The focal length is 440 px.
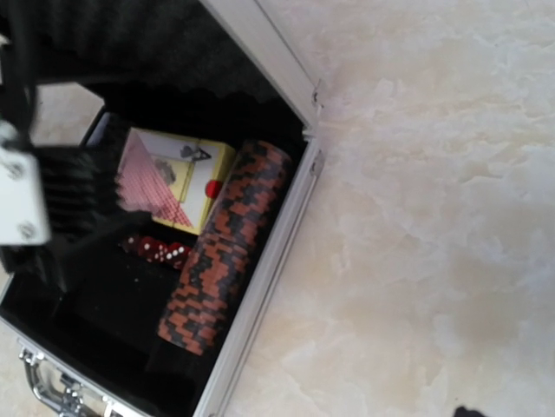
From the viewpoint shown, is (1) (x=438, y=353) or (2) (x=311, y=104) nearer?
(1) (x=438, y=353)

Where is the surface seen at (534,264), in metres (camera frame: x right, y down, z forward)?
(0.157, 0.033, 0.242)

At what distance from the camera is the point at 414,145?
300 millimetres

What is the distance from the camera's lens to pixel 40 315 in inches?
12.22

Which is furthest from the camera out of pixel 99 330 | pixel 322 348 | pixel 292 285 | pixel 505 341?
pixel 99 330

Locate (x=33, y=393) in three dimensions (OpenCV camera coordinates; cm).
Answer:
(-18.3, 14.0, 29.8)

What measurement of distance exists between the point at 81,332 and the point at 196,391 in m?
0.11

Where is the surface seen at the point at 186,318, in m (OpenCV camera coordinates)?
(-0.050, 0.063, 0.250)

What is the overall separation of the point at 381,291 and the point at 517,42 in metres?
0.22

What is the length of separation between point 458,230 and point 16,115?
0.26 m

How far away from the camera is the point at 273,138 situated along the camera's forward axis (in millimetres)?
291

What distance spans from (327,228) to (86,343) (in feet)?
0.61

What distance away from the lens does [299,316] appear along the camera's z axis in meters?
0.28

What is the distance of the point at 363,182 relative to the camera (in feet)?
0.98

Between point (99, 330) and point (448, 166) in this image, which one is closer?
point (448, 166)

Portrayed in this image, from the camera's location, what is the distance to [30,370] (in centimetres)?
29.4

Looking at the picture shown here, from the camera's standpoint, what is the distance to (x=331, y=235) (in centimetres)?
29.1

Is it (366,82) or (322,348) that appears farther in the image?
(366,82)

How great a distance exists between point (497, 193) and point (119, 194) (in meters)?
0.23

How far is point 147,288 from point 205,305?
7.6 cm

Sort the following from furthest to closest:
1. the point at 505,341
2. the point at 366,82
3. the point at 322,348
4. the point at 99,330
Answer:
1. the point at 366,82
2. the point at 99,330
3. the point at 322,348
4. the point at 505,341

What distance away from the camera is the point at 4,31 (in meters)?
0.26

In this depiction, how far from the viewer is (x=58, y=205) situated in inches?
6.18
